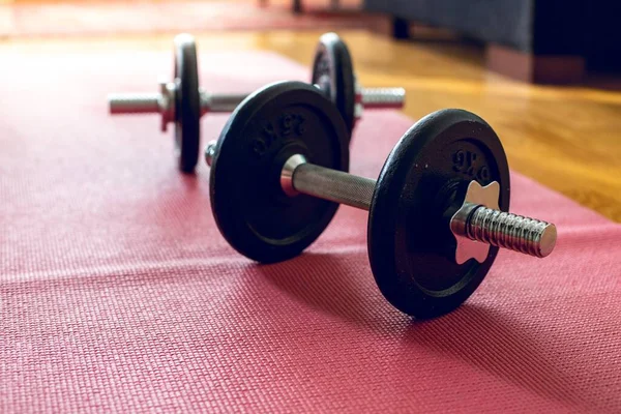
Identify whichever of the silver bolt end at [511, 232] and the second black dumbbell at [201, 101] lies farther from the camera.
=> second black dumbbell
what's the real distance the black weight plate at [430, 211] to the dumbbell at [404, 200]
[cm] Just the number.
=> 3.5
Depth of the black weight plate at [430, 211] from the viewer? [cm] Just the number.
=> 100.5
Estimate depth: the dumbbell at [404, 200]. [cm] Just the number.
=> 97.9
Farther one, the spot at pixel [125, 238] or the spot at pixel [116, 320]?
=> spot at pixel [125, 238]
